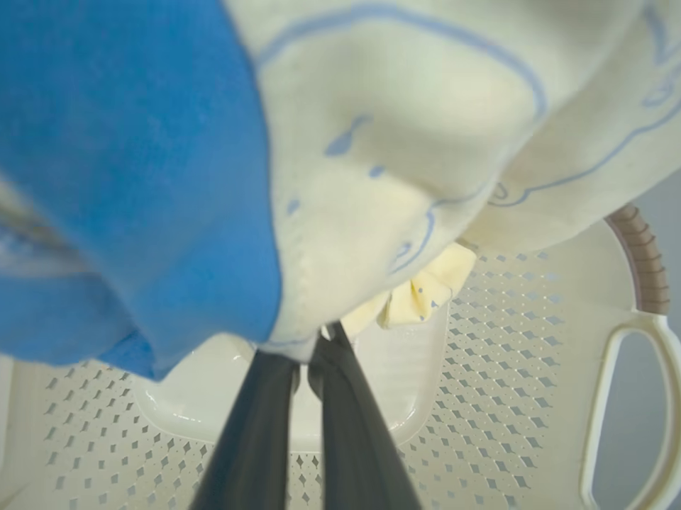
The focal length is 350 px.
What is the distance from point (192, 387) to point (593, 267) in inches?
10.91

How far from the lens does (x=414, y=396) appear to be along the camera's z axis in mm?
267

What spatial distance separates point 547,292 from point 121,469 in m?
0.28

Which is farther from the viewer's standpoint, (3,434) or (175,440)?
(175,440)

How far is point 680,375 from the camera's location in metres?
0.14

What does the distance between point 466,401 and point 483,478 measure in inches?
1.70

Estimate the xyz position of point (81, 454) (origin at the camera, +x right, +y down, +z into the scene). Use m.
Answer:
(-0.156, 0.121, 0.190)

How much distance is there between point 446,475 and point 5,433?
253mm

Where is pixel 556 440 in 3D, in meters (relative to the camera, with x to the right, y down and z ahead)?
(0.110, 0.095, 0.185)

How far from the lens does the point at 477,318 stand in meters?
0.24

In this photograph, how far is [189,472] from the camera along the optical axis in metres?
0.22

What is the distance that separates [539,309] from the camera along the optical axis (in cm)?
20.7

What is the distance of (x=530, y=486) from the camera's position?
18.6 cm

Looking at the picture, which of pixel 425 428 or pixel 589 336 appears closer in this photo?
pixel 589 336

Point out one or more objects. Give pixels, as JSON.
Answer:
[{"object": "basket", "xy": [646, 333]}, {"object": "clothes", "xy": [405, 142]}, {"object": "blue cuff", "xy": [51, 163]}]

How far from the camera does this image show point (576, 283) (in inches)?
7.31

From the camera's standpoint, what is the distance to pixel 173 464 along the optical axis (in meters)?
0.22
